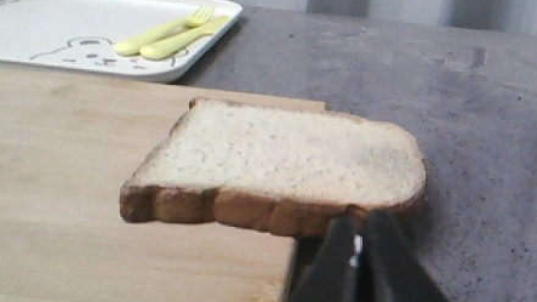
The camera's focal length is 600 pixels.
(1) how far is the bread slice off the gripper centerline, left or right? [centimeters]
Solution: Left 4.2 centimeters.
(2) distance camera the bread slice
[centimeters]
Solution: 28.9 centimeters.
